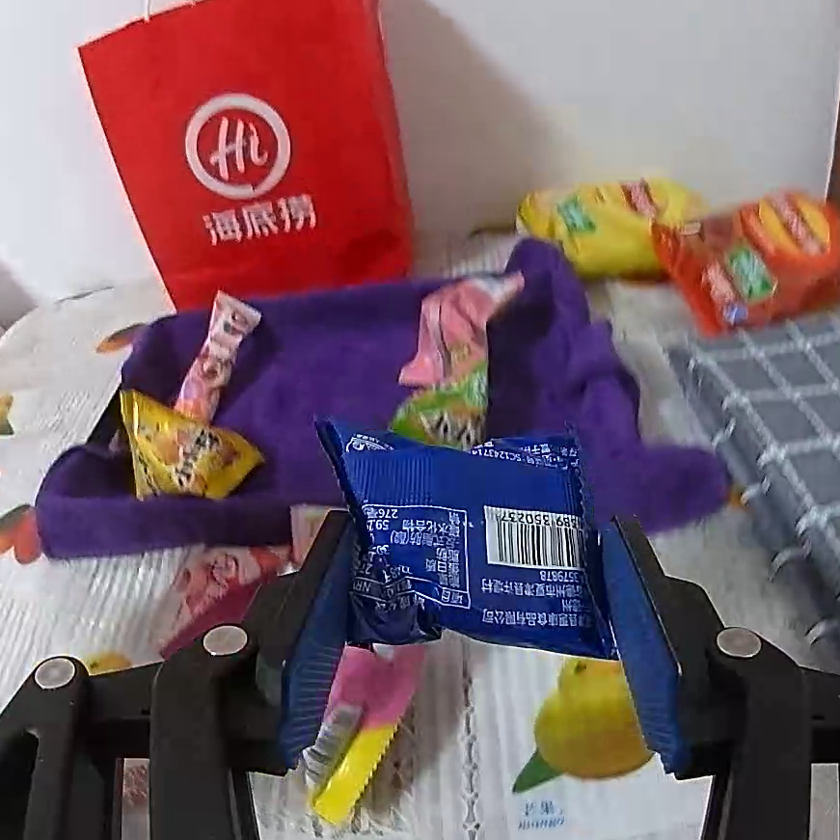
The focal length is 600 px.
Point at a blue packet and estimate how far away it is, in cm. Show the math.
Location: (478, 544)
Edge pixels: (461, 633), (472, 448)
Apparent span = sqrt((472 - 461)^2 + (633 - 448)^2) = 185 px
Actual span: about 3.6 cm
Depth = focal length * actual span / apparent span = 600 * 3.6 / 185 = 11.7 cm
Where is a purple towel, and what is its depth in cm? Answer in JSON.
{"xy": [328, 352], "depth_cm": 42.5}
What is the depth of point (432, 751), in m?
0.20
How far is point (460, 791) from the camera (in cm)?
18.9
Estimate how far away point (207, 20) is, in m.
0.33
